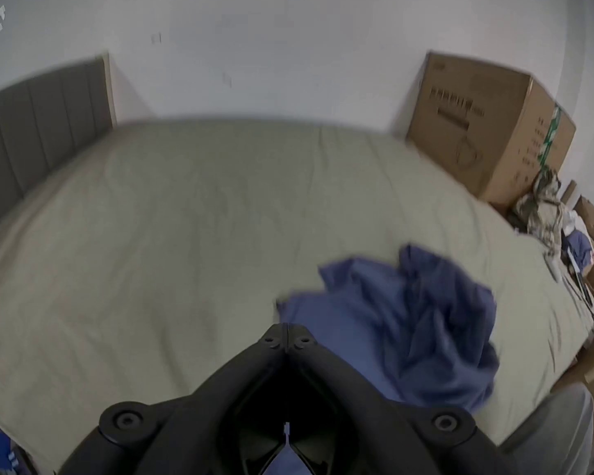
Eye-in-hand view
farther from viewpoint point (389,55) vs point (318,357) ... point (389,55)
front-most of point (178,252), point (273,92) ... point (178,252)
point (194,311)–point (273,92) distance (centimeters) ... 95.8
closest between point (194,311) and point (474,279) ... point (194,311)
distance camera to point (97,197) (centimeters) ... 38.7
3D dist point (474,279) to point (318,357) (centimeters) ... 44.9
